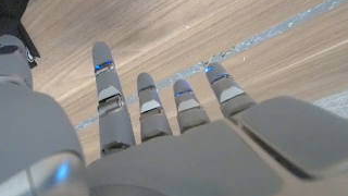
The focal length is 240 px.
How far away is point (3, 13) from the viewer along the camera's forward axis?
16.3cm

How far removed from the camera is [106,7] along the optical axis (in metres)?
0.214

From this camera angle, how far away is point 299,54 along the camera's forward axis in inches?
15.60

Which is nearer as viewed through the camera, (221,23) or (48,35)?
(48,35)

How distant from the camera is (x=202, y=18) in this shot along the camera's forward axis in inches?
10.77

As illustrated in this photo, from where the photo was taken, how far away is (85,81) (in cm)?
28.9

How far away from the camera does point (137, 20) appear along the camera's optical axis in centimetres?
24.0

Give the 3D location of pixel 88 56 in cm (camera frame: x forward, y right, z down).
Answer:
(25.6, -9.5, -4.3)

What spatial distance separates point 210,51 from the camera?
325 millimetres

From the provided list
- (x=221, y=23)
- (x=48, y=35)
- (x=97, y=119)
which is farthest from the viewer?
(x=97, y=119)

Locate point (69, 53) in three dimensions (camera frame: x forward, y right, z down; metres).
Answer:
(0.242, -0.114, -0.044)

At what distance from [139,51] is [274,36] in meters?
0.172

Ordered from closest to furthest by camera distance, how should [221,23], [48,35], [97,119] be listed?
[48,35] → [221,23] → [97,119]

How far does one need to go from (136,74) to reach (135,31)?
0.071 metres

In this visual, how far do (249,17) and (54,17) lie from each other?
0.695 ft

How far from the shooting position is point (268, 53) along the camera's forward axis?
1.209 feet

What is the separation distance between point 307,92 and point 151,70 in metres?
0.315

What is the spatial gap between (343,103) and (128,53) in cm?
41.6

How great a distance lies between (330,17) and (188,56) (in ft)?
0.563

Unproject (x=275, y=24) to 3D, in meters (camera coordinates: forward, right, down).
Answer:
(0.323, 0.114, -0.082)

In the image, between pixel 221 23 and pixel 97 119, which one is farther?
pixel 97 119

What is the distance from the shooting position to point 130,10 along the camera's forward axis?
22.8cm
